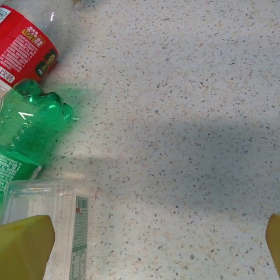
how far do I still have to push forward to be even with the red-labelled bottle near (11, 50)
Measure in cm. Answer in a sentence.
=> Only counting the approach direction, the red-labelled bottle near (11, 50) is forward of the fingertip plane by 16.5cm.
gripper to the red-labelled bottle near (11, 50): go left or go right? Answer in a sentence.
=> To line up with the red-labelled bottle near (11, 50), the gripper must shift left.
